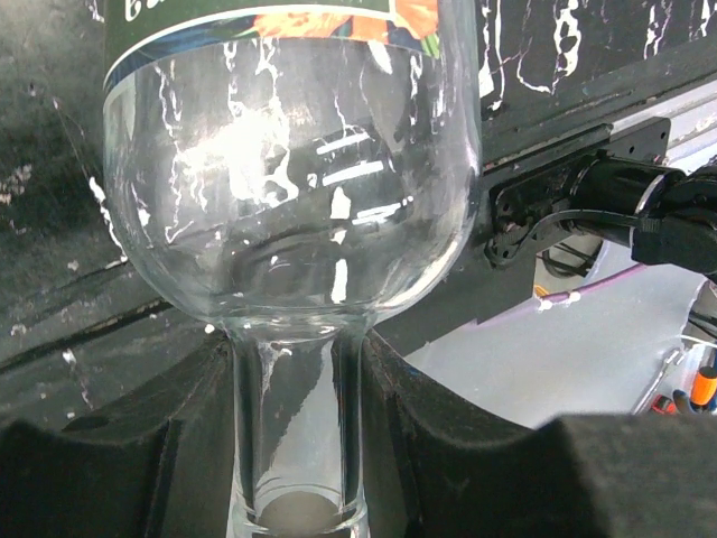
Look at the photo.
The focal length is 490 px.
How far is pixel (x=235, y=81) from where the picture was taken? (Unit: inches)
I'd estimate 3.3 in.
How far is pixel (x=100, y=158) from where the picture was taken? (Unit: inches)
I'd estimate 8.4 in.
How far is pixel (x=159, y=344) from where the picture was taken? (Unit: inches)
I'd estimate 10.6 in.
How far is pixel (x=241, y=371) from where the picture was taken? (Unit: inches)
I'd estimate 4.3 in.
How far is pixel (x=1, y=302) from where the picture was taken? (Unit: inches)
I'd estimate 8.3 in.
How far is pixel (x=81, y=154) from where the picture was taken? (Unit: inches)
I'd estimate 8.2 in.
